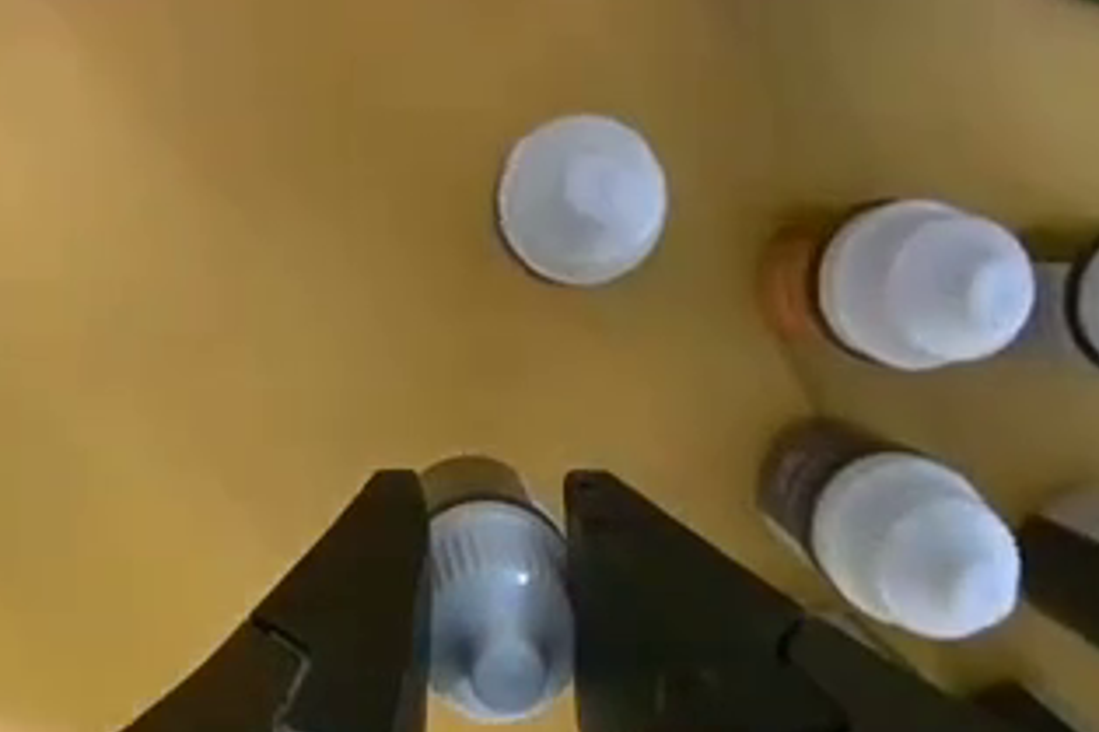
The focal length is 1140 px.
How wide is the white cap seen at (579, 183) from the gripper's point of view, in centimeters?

Around 1.7cm, I'd say.

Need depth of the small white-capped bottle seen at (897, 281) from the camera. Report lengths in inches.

Approximately 4.4in.

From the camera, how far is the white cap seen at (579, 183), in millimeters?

Looks like 112mm.

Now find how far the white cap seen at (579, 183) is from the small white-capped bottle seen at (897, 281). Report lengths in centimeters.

Roughly 3.3cm in a straight line.

